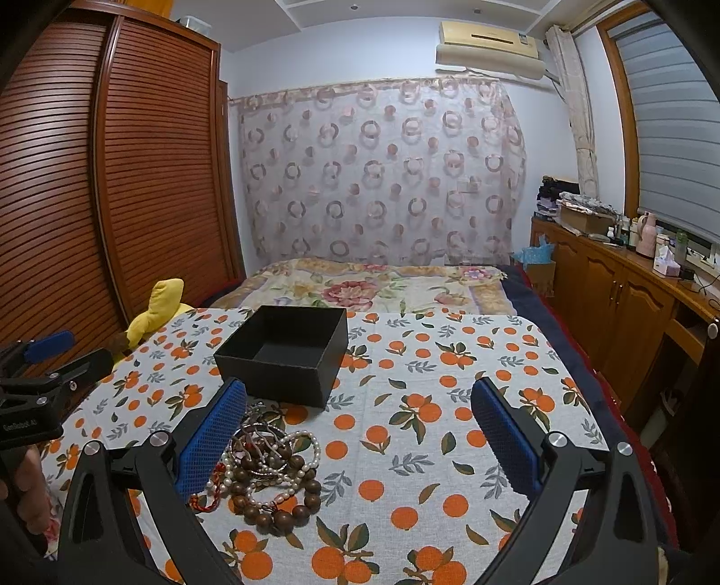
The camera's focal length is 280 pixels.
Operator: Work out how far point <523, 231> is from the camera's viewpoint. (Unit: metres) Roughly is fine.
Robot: 1.94
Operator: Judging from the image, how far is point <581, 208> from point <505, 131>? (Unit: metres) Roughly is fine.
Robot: 0.90
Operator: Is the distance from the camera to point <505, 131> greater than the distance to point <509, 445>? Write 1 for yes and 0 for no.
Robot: 1
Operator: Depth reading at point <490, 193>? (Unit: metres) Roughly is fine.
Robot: 1.84
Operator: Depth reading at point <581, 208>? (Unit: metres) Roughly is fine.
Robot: 1.17
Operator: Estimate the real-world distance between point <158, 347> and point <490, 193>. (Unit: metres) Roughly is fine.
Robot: 2.20
